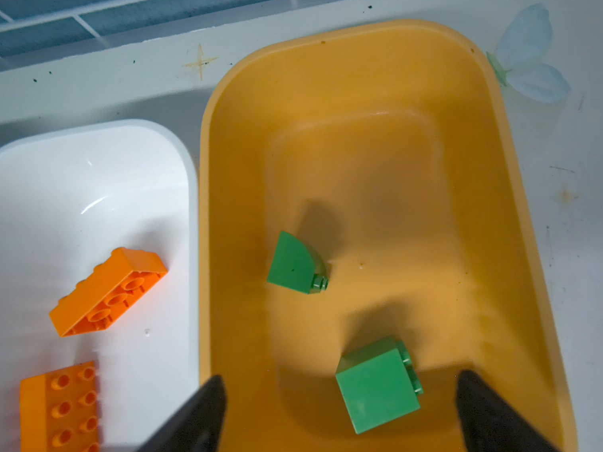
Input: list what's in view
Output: A yellow-orange bin with two green toy bricks, a white bin with two orange toy bricks, a butterfly-like decoration on a pale surface, and dark blurry gripper tips at the bottom edge.
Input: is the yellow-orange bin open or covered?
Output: open, no lid on
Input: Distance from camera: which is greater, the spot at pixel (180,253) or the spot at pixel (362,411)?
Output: The spot at pixel (180,253).
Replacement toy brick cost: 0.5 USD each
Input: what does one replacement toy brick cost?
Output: A replacement toy brick costs 0.5 USD.
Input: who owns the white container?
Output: Can't tell who owns it from the photo.
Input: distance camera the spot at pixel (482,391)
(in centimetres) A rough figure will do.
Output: 7 cm.
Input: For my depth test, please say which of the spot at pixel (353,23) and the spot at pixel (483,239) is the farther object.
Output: The spot at pixel (353,23).
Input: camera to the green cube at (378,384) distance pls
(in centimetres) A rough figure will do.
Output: 14 cm.
